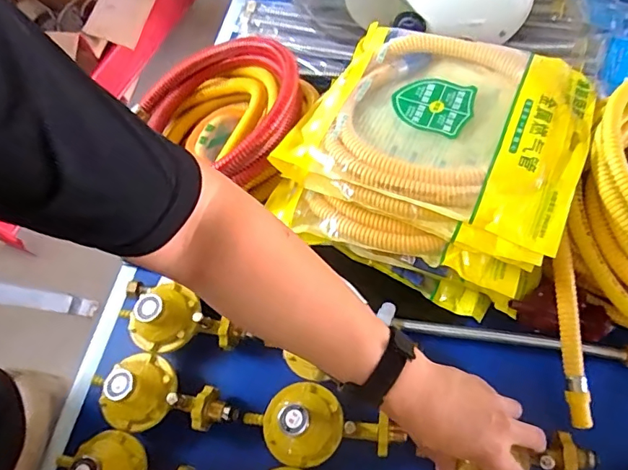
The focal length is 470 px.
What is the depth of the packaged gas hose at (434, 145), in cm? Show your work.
Edge pixels: (278, 143), (560, 238)
Real span: about 31.7 cm
Span in pixels = sqrt((560 - 278)^2 + (238 - 143)^2) = 298 px
Depth = focal length * real span / span in pixels = 470 * 31.7 / 298 = 50.0 cm
